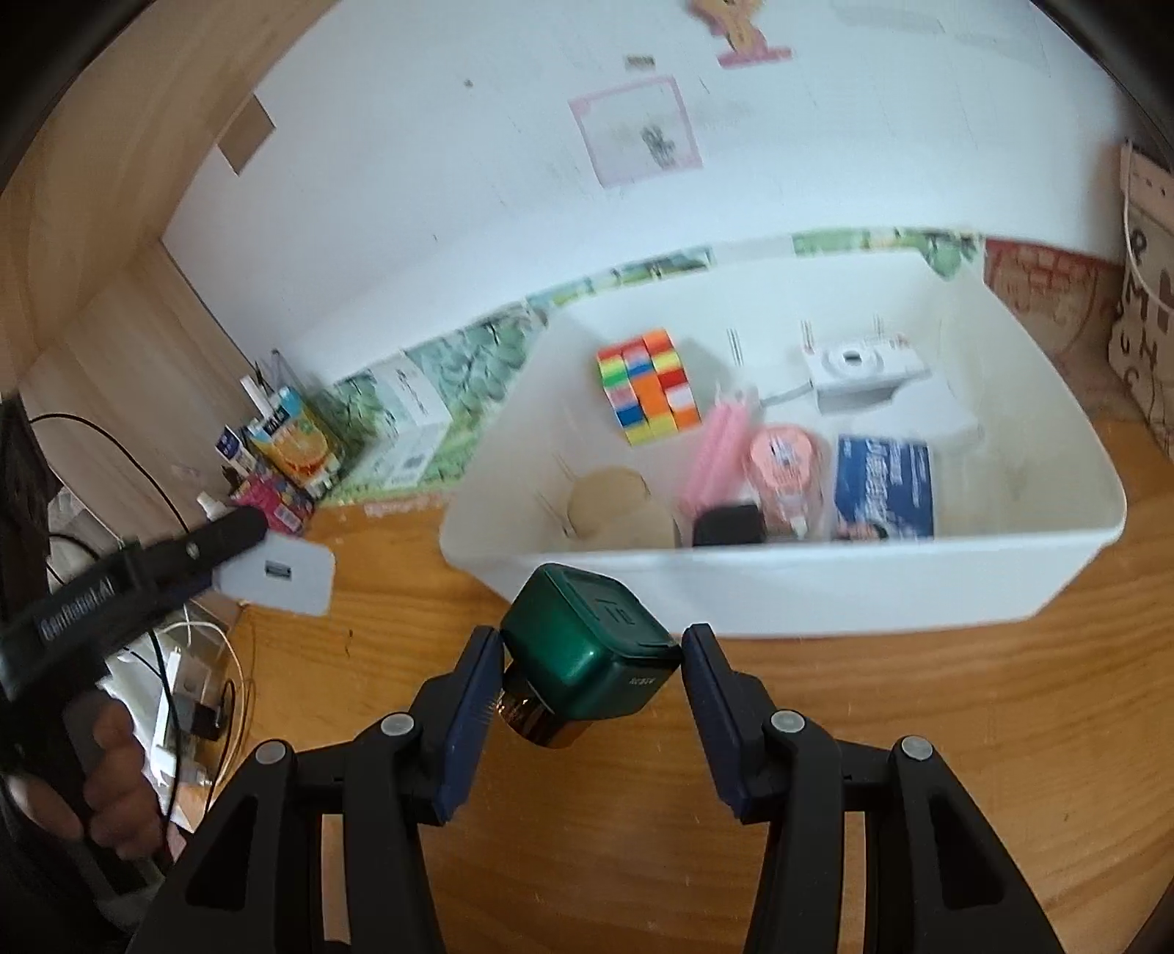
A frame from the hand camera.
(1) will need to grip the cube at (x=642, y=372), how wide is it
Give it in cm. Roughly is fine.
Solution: It measures about 5 centimetres.
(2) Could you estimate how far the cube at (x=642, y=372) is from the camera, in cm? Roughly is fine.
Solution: Estimated at 29 centimetres.
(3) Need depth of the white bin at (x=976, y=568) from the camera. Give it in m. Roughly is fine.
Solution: Around 0.12 metres.
